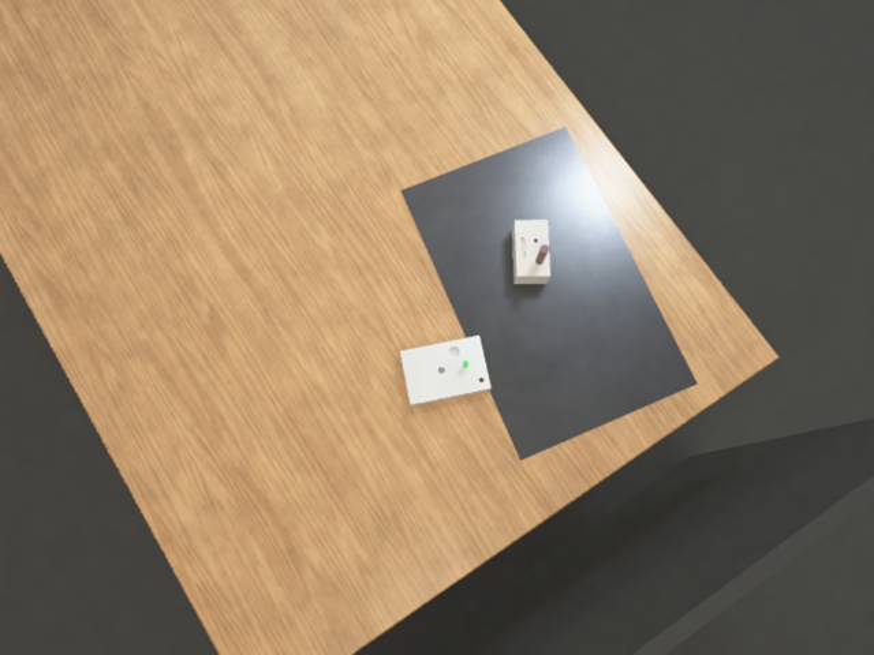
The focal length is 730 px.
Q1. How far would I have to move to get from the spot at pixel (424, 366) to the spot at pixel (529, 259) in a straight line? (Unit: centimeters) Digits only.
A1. 24

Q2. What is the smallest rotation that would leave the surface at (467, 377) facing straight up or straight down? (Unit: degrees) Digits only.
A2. 0

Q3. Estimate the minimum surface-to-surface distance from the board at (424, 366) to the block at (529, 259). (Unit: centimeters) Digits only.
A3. 11

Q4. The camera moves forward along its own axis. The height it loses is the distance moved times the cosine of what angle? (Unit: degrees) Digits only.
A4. 14

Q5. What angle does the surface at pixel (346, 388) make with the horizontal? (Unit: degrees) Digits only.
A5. 0

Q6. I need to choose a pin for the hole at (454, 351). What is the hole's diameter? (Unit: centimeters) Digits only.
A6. 2

